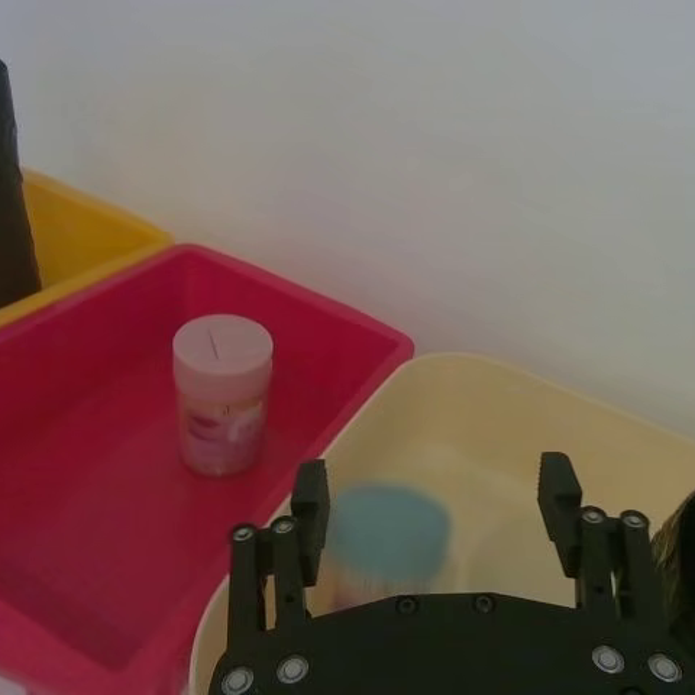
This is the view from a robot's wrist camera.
Looking at this picture, how long is the pink cylinder seen at <222, 365>? Measure in cm.
Answer: 9.1
How broad is the pink cylinder seen at <222, 365>? Measure in cm.
Answer: 4.2
Let me know the depth of the pink cylinder seen at <222, 365>. Measure in cm.
Answer: 28.3
